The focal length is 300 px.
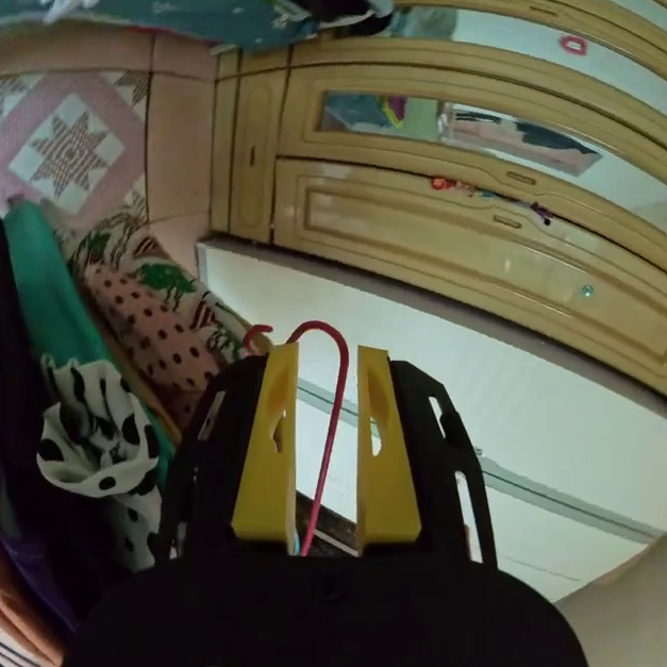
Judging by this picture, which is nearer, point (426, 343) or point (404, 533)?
point (404, 533)

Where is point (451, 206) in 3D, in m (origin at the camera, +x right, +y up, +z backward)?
(0.475, 0.517, -1.107)

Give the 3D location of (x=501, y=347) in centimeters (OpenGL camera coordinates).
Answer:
(69.1, -4.6, -112.0)

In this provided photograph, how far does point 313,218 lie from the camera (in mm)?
1435

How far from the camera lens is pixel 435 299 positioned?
1303 millimetres

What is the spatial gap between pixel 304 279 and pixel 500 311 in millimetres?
930

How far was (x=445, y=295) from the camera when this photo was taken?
51.09 inches

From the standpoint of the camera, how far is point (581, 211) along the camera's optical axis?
856 millimetres

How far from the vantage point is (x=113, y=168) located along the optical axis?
106.9 cm

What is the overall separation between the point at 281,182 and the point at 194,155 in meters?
0.581

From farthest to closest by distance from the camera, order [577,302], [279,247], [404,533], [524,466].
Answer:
1. [279,247]
2. [524,466]
3. [577,302]
4. [404,533]

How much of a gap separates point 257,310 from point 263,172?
768 mm

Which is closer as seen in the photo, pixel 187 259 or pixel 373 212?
pixel 373 212

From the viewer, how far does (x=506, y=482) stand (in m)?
1.330

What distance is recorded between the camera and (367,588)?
4.1cm

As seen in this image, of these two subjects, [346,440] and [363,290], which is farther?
[346,440]

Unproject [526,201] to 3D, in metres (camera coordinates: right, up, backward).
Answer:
(0.731, 0.516, -0.953)

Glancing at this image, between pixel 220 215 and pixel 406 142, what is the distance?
1.172 meters

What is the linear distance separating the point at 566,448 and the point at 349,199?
155.2 centimetres

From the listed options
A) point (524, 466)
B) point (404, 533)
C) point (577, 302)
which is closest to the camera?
point (404, 533)

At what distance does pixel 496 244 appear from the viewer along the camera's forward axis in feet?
3.568

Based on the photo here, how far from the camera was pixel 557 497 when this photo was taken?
3.910 ft

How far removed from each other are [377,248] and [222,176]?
1.024m
